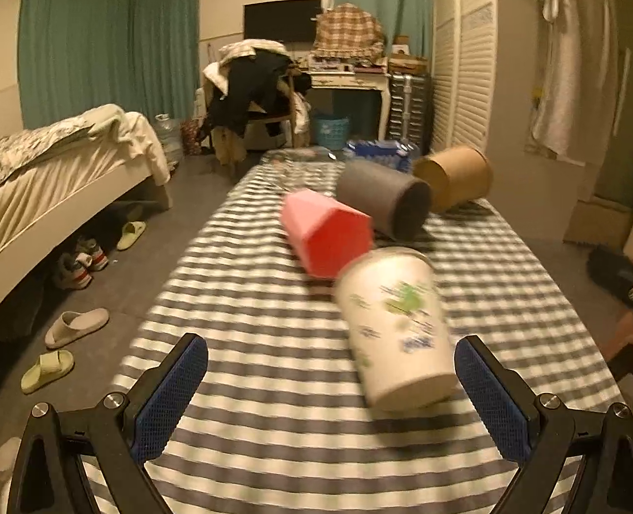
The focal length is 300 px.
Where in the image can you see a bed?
(22, 190)

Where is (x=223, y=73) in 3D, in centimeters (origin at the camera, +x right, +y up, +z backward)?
(-55.2, 105.7, -145.5)

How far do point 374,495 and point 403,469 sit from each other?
0.074 feet

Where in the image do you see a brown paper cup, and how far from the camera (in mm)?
[454,178], 333 mm

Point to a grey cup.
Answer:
(385,198)

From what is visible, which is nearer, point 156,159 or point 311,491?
point 311,491

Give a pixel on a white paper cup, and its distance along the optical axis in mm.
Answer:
(397, 328), 142 mm

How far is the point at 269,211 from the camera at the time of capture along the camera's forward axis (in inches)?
14.73

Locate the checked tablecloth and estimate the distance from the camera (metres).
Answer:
(267,386), 0.179 metres

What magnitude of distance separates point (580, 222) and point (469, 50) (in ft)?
3.770

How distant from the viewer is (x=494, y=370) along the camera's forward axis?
0.078m

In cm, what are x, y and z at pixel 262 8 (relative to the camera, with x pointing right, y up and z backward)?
(-52.7, 224.4, -201.7)

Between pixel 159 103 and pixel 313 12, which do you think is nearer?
pixel 313 12

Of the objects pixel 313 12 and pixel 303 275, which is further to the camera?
pixel 313 12

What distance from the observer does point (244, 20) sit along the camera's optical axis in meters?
2.101

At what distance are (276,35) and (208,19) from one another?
824 millimetres

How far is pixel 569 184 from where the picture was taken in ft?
3.486

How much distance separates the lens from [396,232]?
1.023ft

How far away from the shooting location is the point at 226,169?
2158 millimetres

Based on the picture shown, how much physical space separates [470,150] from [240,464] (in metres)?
0.430

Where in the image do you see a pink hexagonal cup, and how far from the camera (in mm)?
(323, 232), 239 mm

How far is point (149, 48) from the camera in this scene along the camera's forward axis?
7.872 feet

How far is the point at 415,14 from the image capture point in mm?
1868
